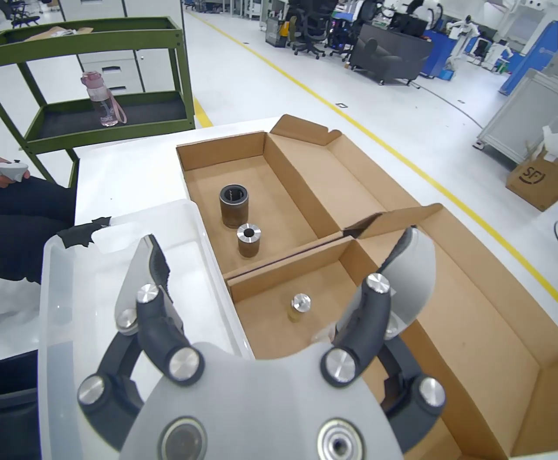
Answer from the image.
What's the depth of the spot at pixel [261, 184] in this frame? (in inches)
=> 19.0 inches, roughly.
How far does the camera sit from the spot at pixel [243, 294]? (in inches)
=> It's roughly 12.2 inches from the lens.
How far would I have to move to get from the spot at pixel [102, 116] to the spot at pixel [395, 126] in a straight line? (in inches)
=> Somewhere around 96.2 inches.
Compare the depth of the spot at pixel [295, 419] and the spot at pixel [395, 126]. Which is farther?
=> The spot at pixel [395, 126] sits farther back.
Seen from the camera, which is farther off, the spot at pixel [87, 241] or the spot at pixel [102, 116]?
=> That would be the spot at pixel [102, 116].
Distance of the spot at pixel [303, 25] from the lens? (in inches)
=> The camera is 131.3 inches from the spot at pixel [303, 25].
